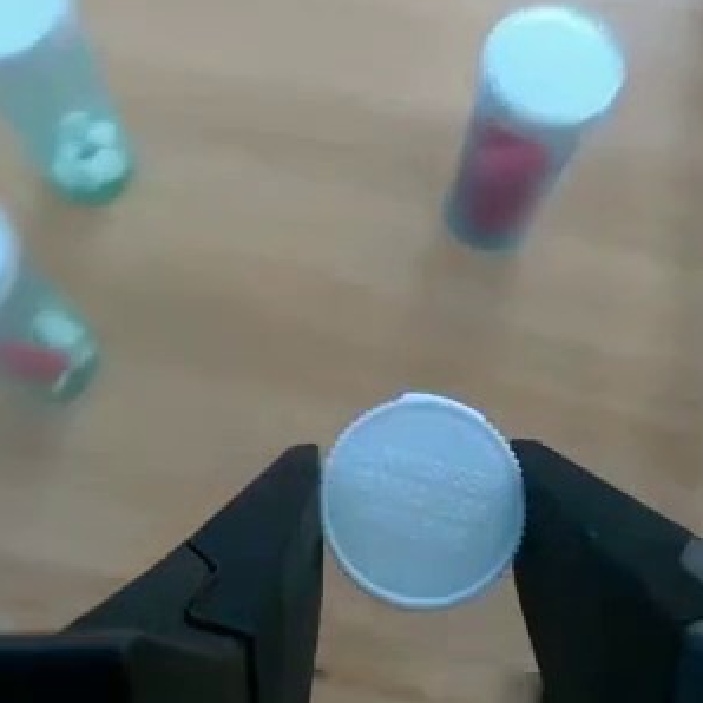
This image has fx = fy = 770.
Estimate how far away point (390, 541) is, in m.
0.10
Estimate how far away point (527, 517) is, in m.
0.09
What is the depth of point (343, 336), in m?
0.19
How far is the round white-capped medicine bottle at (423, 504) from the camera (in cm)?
9.6
